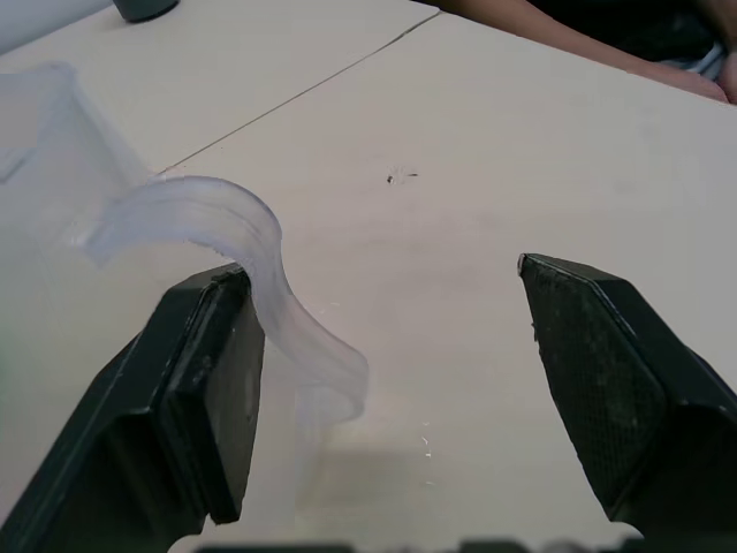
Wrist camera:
Input: How far is point (602,325) from where the picture was taken (centimeters)? Return JSON.
Output: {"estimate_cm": 6.8}
Input: Tell me the distance between point (545,350) and point (359,77). Measure in centimeters. Return JSON.
Output: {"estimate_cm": 28.8}
Input: Compare point (217,504) with point (270,118): which one is closer to the camera? Return JSON.
Output: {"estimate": "point (217,504)"}
